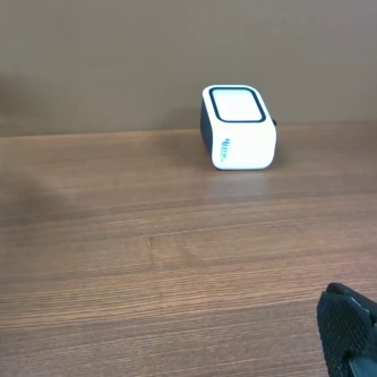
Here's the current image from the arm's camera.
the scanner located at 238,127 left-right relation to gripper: right
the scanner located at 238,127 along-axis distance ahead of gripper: 16.1 in
